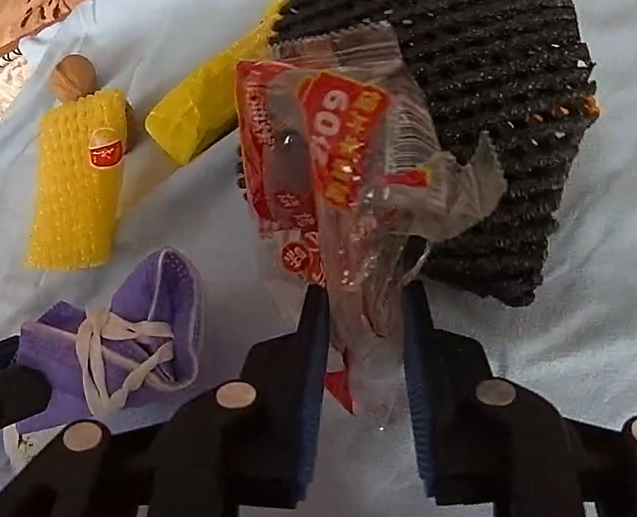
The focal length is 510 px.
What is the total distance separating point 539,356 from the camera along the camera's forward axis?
0.117 meters

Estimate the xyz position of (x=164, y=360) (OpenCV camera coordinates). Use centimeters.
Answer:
(-4.4, 3.0, 14.0)

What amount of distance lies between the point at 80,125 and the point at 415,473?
0.624ft

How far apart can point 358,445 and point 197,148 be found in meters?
0.130

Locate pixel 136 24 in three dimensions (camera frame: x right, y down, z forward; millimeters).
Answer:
(-126, -152, 299)

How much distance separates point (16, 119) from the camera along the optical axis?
313mm

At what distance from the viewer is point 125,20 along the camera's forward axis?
0.997ft

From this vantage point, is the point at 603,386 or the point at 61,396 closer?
the point at 603,386

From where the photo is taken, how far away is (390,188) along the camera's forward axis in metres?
0.099

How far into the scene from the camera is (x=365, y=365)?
119mm

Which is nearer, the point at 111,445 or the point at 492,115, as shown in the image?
the point at 111,445

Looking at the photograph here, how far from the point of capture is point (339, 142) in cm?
9.8

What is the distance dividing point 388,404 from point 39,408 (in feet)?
0.354

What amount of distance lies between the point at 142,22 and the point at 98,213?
0.576ft

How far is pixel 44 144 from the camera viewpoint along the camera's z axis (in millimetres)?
211

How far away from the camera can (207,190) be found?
191mm

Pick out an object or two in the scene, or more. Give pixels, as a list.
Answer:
- red-and-clear snack wrapper (346,150)
- black foam net (495,107)

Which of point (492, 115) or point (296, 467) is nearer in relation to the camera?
point (296, 467)
